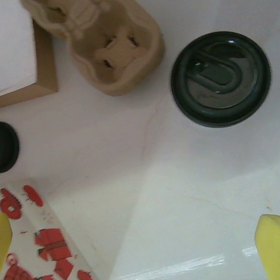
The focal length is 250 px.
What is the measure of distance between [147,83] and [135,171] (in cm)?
12.8

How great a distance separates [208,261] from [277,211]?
110 mm

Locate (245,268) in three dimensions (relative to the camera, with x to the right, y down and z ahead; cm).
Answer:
(13.4, 16.5, 32.1)

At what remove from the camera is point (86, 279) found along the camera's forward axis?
34.9 centimetres

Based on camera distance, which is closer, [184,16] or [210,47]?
[210,47]

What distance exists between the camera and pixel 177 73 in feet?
0.749

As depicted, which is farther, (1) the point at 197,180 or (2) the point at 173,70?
(1) the point at 197,180

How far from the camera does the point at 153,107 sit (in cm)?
35.4

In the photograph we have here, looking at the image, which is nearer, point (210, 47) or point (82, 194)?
point (210, 47)

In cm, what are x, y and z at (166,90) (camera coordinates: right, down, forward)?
(3.7, -7.0, 35.0)

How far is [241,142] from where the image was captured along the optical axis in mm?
327

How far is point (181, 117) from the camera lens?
1.132 ft

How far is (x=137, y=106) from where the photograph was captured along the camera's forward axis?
359 millimetres

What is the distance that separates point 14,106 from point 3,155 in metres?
0.084

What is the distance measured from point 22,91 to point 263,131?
1.113 ft

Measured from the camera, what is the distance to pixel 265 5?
324 mm

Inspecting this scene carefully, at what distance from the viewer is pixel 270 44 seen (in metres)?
0.322

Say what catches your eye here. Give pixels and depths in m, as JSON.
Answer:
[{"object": "coffee", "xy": [220, 78], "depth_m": 0.217}, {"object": "empty pulp tray", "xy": [99, 37], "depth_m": 0.319}]
